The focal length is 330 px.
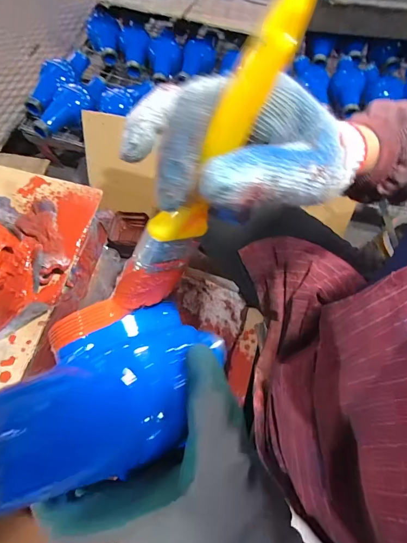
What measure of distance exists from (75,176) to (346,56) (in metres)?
0.923

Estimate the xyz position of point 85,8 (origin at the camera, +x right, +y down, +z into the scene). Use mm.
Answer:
(-402, -897, 1052)

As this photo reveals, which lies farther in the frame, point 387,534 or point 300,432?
point 300,432

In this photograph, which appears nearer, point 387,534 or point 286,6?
point 286,6

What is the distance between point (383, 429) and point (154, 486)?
0.147 m

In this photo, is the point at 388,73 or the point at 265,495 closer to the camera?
the point at 265,495

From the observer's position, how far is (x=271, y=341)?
422 mm

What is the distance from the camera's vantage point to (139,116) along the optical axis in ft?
0.563

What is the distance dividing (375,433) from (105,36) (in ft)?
3.815

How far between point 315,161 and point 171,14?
3.207ft

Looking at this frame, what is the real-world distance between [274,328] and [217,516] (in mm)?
267

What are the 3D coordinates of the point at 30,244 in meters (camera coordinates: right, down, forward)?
(-0.236, -0.039, 0.458)

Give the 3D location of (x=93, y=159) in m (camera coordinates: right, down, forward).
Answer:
(-0.272, -0.279, 0.799)

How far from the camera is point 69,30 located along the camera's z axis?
3.744ft

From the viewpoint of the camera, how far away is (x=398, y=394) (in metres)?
0.210

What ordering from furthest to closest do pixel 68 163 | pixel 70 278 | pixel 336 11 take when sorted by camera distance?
pixel 68 163
pixel 336 11
pixel 70 278

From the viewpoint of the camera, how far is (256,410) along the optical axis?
0.407 meters

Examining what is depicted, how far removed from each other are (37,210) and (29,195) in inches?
1.76

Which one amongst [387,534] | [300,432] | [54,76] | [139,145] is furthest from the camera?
[54,76]

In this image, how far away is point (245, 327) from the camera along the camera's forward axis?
2.428ft

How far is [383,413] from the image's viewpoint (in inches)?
8.57

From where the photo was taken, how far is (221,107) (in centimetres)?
13.0

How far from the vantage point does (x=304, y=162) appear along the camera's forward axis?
142 mm
